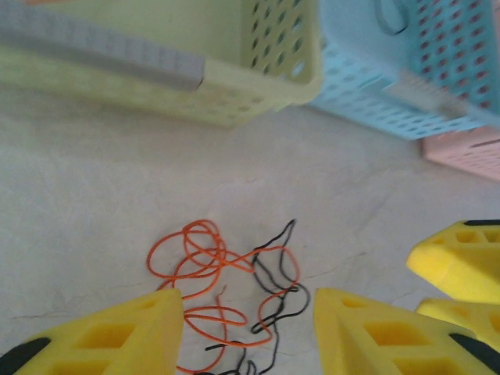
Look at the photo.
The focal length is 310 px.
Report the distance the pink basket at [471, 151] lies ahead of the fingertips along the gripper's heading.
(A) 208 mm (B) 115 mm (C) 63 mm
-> A
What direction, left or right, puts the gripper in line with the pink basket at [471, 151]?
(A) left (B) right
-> B
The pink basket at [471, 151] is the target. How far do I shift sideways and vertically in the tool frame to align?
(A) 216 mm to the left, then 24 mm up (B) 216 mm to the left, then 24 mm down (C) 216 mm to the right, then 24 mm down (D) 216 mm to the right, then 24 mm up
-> C
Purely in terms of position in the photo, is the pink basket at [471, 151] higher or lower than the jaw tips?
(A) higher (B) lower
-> A
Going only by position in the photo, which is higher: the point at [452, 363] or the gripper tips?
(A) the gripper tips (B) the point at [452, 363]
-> A
